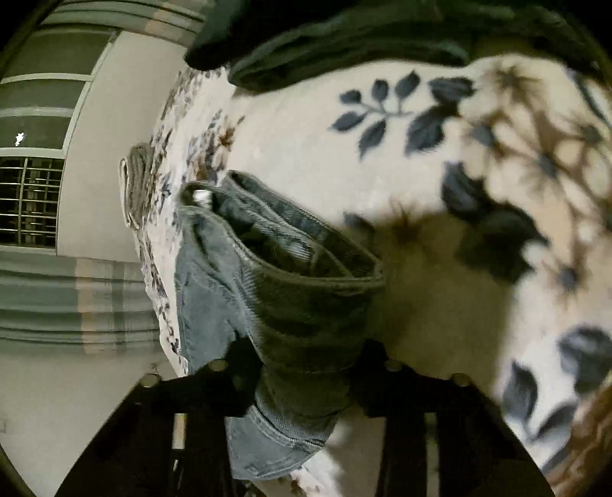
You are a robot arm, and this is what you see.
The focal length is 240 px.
How much distance separates the camera from the spot at (x=357, y=255)? Report lengths in centimeters.
=> 11.4 centimetres
Please tell me the depth of the spot at (x=135, y=306) as seen from the camera. Report lengths in centimeters.
=> 114.9 centimetres
Give the depth of the spot at (x=343, y=60) relative to the camera. Report lengths in centimeters.
=> 12.6 centimetres
Identify whichever of the spot at (x=303, y=100) and the spot at (x=211, y=74) lies farther from the camera.
=> the spot at (x=211, y=74)
What is the distance between the camera and the spot at (x=287, y=84)? Report lengths in centimeters.
=> 17.3 centimetres
Say the depth of the spot at (x=330, y=173). Report lengths in centimeters.
=> 13.7 centimetres
